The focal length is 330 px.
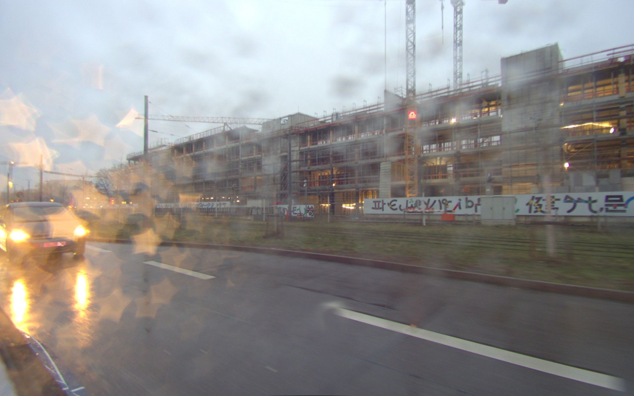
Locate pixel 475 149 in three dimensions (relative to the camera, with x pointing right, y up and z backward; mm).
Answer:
(20938, 5876, -42356)

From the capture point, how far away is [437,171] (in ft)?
151

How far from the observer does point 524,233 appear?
18071 millimetres

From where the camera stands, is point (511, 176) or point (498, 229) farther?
point (511, 176)

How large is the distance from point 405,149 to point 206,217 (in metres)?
31.1

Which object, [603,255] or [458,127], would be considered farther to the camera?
[458,127]

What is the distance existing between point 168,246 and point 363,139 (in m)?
45.5

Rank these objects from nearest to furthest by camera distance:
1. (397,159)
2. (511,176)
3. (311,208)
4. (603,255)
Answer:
(603,255)
(511,176)
(397,159)
(311,208)

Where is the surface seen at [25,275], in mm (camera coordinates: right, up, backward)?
(-7696, -2046, -8854)

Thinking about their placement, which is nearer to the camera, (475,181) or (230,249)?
(230,249)

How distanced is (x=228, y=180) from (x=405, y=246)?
67511 mm

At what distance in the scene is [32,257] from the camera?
29.6 ft

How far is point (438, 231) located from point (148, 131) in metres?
22.0

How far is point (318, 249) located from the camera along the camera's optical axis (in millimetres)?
10474

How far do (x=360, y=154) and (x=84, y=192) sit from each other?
37.0m

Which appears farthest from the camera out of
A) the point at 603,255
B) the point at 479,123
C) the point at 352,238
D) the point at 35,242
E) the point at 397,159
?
the point at 397,159

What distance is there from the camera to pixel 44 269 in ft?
29.6

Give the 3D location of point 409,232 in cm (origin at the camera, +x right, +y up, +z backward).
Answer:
(586, -211, -1981)

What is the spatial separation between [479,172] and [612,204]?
73.6 ft

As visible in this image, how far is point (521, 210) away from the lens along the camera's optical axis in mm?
32668

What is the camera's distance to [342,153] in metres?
63.3

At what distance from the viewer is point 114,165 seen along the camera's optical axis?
27751 mm

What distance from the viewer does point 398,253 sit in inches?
374
